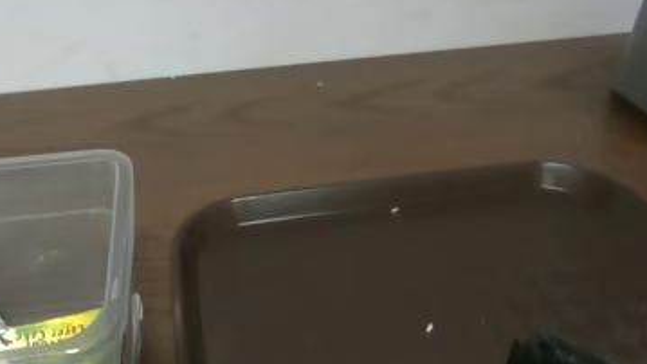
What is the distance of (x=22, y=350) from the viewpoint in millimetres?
179

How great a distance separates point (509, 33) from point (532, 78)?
0.332 ft

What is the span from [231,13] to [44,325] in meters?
0.387

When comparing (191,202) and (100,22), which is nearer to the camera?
(191,202)

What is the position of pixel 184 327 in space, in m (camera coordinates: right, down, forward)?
(-0.074, 0.077, 0.306)

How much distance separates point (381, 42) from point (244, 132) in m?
0.223

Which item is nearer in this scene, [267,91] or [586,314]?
[586,314]

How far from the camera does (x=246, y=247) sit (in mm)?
367

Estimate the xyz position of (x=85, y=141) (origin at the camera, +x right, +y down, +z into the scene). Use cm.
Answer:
(-20.3, -3.4, 47.5)

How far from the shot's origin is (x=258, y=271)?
348 millimetres

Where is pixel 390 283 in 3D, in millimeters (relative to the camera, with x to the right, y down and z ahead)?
(36, 58, 345)

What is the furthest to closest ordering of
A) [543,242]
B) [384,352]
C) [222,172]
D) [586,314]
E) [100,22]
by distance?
1. [100,22]
2. [222,172]
3. [543,242]
4. [586,314]
5. [384,352]

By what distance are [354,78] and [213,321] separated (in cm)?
34.0

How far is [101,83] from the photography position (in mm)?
574

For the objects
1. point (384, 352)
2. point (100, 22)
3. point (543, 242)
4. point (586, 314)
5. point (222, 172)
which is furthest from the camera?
point (100, 22)

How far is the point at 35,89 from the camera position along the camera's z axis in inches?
22.51

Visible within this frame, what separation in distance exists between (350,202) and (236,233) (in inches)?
3.19

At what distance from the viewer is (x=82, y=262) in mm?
303

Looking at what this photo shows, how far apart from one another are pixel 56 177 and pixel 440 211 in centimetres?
24.5

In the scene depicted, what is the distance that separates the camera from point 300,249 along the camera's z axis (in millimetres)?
367

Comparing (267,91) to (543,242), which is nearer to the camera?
(543,242)

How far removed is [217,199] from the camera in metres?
0.414

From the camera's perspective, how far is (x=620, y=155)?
47.6cm
